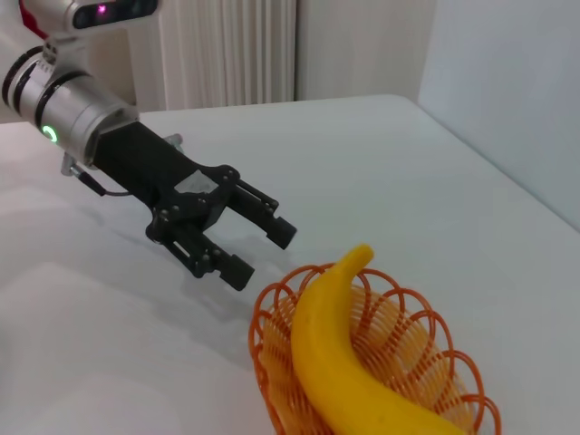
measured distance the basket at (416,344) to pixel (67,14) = 311mm
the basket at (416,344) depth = 378mm
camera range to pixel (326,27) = 1481mm
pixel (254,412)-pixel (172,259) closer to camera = pixel (254,412)
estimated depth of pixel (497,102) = 647mm
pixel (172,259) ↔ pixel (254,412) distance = 176mm
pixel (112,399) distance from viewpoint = 356mm
